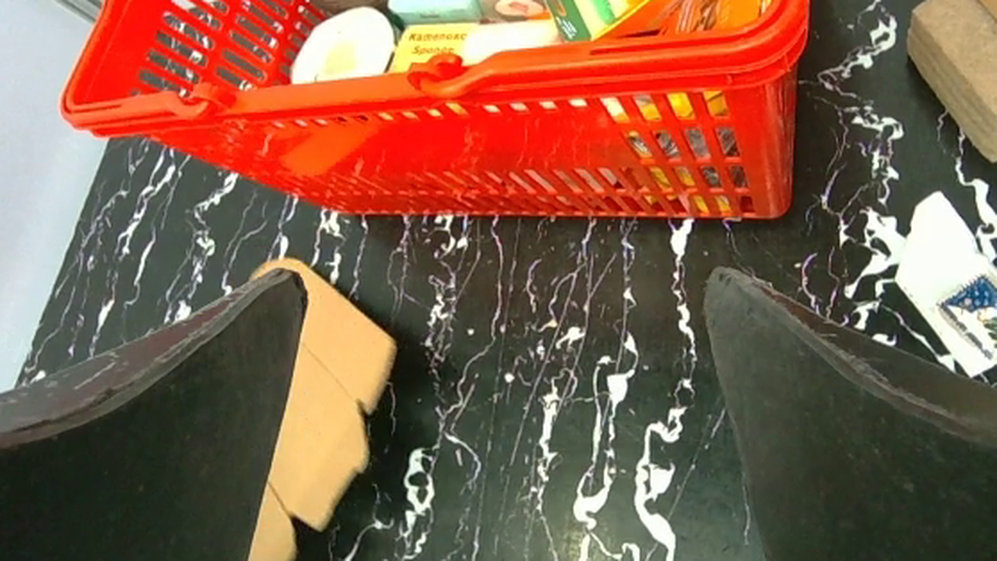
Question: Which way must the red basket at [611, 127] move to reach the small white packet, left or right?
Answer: right

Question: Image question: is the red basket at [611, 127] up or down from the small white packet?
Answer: up

